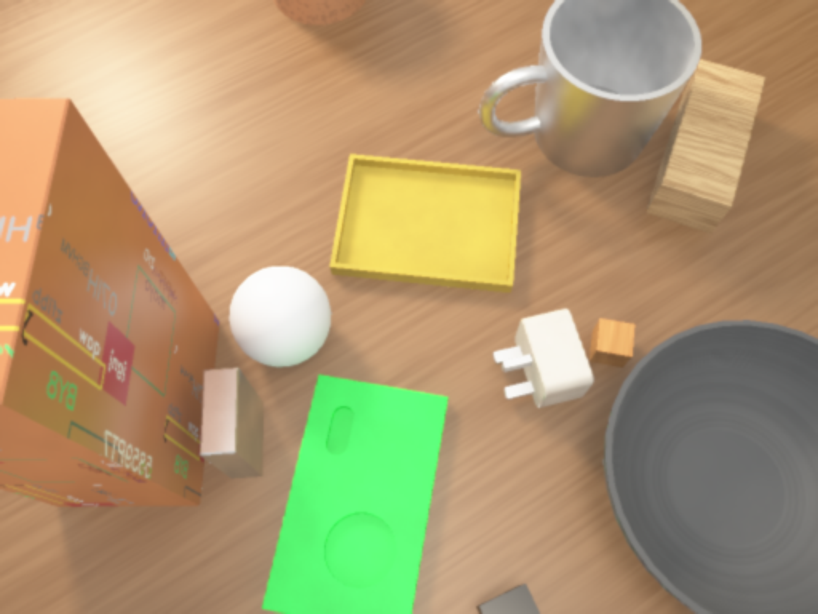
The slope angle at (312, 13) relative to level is 89°.
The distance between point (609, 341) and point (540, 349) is 5 cm.
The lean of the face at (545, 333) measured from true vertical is 90°.
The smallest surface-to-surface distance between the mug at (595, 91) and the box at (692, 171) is 1 cm.
